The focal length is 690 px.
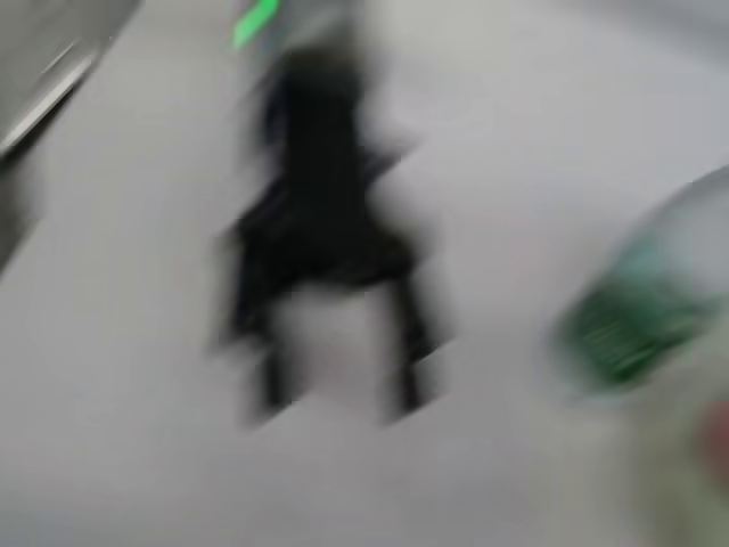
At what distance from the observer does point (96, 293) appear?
1.180 feet

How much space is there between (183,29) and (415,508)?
1.204 ft

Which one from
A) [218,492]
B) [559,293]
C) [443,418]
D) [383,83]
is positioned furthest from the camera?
[383,83]

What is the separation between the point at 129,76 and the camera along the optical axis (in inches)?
17.99

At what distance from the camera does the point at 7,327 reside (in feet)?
1.104

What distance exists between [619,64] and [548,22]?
7.5 centimetres

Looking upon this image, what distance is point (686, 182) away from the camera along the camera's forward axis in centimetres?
55.2

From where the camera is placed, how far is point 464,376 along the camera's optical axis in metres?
0.389

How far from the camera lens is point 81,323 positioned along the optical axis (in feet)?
1.141

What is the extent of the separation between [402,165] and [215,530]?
0.888ft

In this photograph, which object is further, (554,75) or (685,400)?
(554,75)

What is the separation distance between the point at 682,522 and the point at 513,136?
0.958 feet

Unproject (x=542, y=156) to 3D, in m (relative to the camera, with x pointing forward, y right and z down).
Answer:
(0.524, 0.129, -0.090)

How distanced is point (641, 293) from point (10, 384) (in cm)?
30.2

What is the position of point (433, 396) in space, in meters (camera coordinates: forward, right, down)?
(0.376, 0.033, 0.066)

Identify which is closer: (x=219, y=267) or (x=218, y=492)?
(x=218, y=492)

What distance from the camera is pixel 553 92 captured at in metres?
0.576

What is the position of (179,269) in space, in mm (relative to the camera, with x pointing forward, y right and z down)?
(381, -106, -3)

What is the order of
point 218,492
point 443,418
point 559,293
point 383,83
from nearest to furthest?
point 218,492 → point 443,418 → point 559,293 → point 383,83

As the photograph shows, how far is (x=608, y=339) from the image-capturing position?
366 millimetres

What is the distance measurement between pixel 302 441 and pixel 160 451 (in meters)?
0.067

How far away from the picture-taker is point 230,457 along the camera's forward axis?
0.327 metres

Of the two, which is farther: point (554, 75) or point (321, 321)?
point (554, 75)
